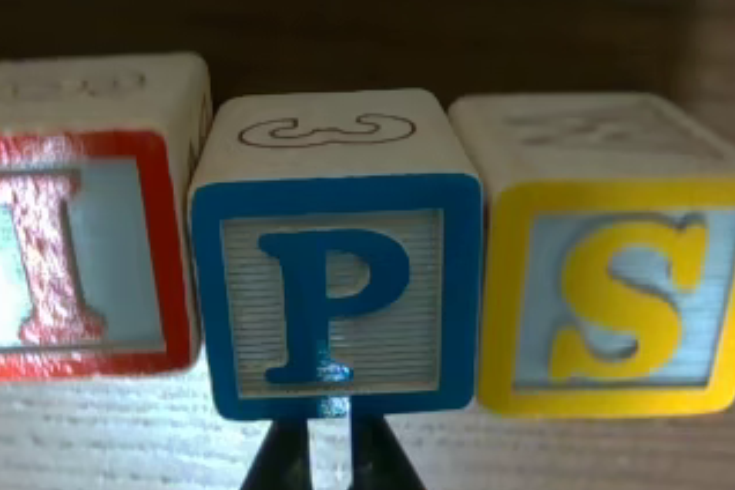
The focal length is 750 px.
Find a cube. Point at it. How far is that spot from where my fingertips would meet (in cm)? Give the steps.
Where the fingertips would meet: pixel (307, 473), depth ≈ 9.5 cm
Cube: pixel (636, 204), depth ≈ 7.6 cm
Forward = object depth - fingertip depth = 7.6 - 9.5 = -1.9 cm
Right of the fingertips ≈ 3.3 cm
Down from the fingertips ≈ -3.4 cm
Straight-line distance = √(forward² + right² + down²) = √((-1.9)² + 3.3² + (-3.4)²) = 5.1 cm
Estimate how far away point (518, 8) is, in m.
0.097
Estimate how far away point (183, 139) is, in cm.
7.9
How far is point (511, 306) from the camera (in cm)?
8.0
